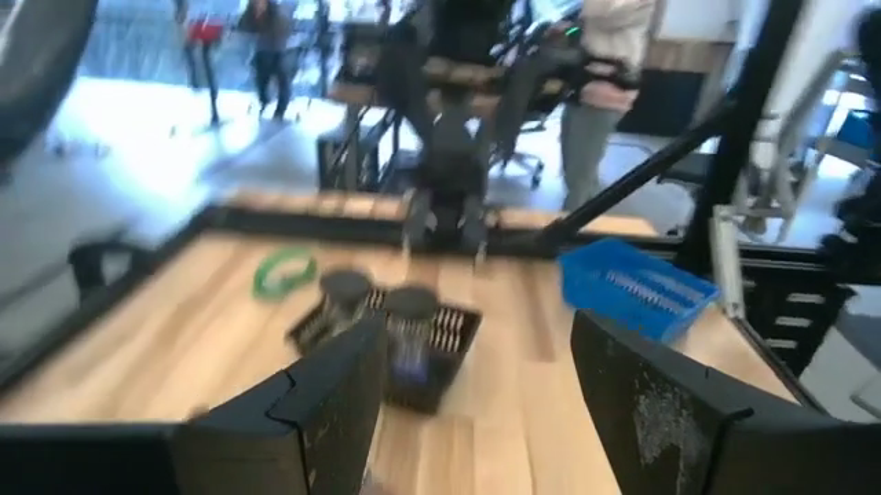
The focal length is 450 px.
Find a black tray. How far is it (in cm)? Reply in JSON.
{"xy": [410, 393], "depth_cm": 37.8}
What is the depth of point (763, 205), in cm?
205.0
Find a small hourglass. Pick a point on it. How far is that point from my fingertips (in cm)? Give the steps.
Where the fingertips would meet: at (484, 329), depth ≈ 11.0 cm
Small hourglass: at (410, 301), depth ≈ 36.8 cm
Forward = object depth - fingertip depth = 36.8 - 11.0 = 25.8 cm
Right of the fingertips ≈ -3.7 cm
Down from the fingertips ≈ 2.2 cm
Distance = √(forward² + right² + down²) = √(25.8² + (-3.7)² + 2.2²) = 26.2 cm
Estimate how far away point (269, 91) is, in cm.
409.4
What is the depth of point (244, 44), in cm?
400.9
